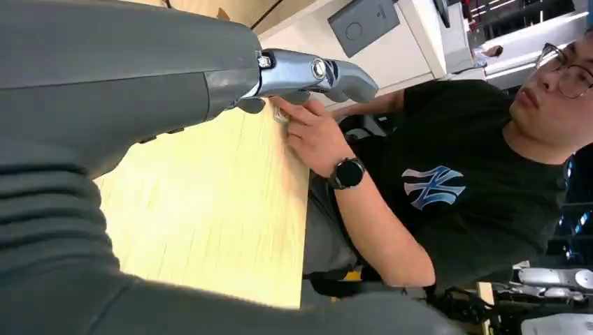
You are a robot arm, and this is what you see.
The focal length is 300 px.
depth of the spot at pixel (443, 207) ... 0.536 m
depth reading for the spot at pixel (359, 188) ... 0.473 m
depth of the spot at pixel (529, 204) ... 0.500 m
